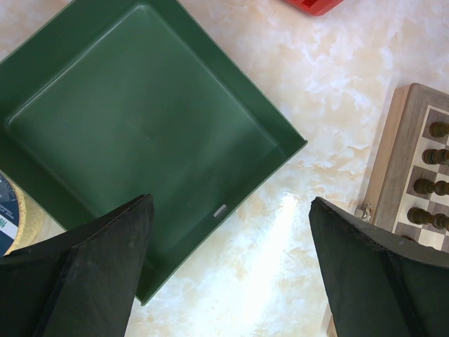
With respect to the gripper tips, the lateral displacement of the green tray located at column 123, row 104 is 10.1 cm to the left.
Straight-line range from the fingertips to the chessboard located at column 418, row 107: 25.1 cm.
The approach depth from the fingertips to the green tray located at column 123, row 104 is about 13.1 cm.
